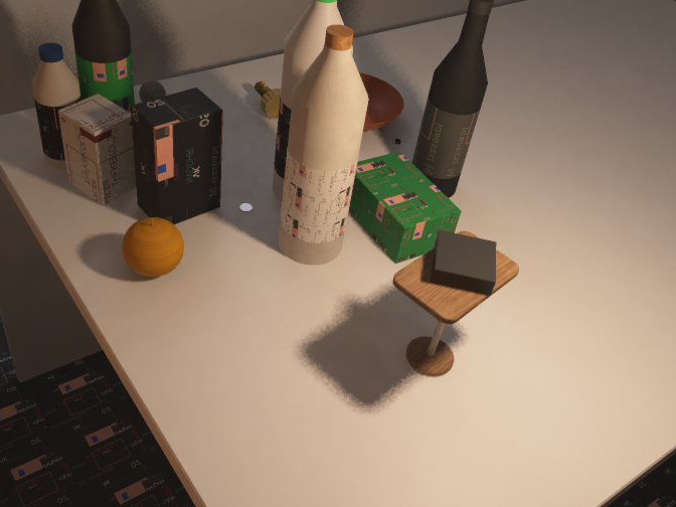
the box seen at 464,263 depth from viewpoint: 760 mm
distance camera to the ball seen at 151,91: 1167 mm
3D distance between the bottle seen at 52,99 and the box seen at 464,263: 597 mm
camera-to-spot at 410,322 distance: 916 mm
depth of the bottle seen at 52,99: 972 mm
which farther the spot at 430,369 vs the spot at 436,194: the spot at 436,194
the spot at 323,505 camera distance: 718 mm
